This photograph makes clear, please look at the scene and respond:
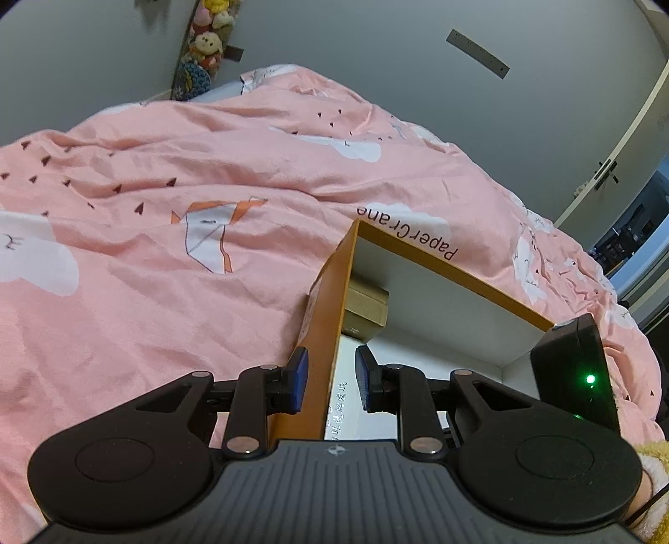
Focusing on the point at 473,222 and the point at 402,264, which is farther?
the point at 473,222

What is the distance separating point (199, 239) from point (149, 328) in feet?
0.37

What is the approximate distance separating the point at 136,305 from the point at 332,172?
313 mm

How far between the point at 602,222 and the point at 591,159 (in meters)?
0.48

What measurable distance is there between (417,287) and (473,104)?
1773mm

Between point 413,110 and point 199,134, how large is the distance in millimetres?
1620

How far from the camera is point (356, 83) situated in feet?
5.05

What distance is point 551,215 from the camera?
1.81m

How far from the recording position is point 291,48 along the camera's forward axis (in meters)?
1.41

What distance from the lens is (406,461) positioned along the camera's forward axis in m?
0.06

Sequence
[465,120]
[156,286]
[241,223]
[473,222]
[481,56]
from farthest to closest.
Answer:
1. [465,120]
2. [481,56]
3. [473,222]
4. [241,223]
5. [156,286]

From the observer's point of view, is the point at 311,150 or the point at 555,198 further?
the point at 555,198

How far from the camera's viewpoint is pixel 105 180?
264mm

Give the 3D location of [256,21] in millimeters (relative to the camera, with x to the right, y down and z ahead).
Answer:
(-466, -1478, 1275)

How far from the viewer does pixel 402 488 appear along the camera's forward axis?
49 millimetres

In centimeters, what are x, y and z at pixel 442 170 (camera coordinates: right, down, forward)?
(18.8, -20.0, 52.2)

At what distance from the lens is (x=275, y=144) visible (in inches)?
15.32

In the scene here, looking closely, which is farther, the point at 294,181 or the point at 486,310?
the point at 294,181

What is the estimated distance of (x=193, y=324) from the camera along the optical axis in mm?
227

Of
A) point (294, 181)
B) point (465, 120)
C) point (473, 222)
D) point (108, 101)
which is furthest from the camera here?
point (465, 120)

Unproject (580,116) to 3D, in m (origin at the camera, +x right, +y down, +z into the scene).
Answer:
(1.571, -1.064, 1.351)

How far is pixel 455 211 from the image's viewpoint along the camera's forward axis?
1.519ft

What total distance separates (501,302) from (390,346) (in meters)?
0.13
